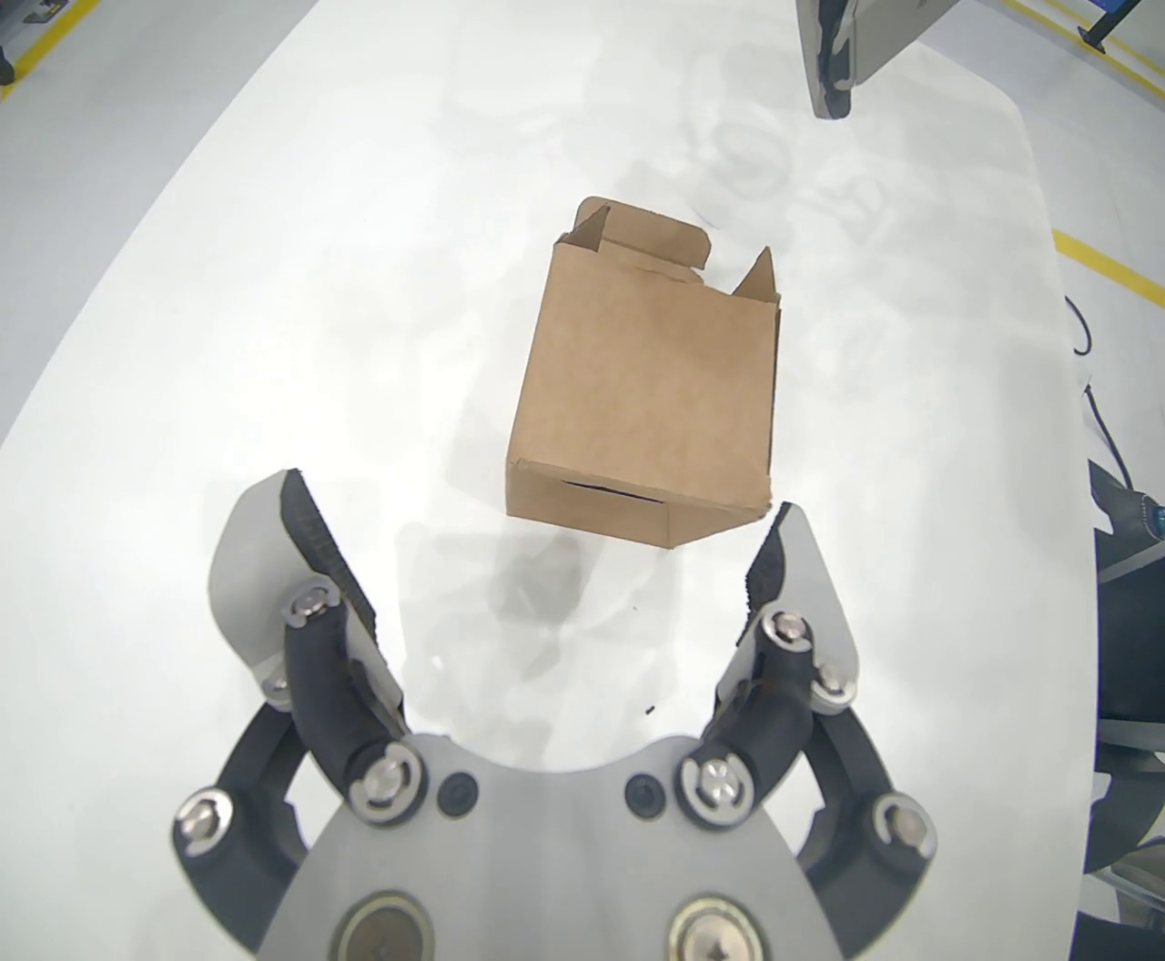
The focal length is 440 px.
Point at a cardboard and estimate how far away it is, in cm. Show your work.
Pixel: (641, 435)
Edges: (530, 351), (772, 402)
Apparent size = √((772 - 530)² + (402 - 351)²) = 247 px
Physical size ≈ 7.3 cm
Depth = focal length × physical size / apparent size = 440 × 7.3 / 247 = 13.0 cm
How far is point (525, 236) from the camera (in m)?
0.240
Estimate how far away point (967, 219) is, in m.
0.304
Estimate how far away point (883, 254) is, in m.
0.278
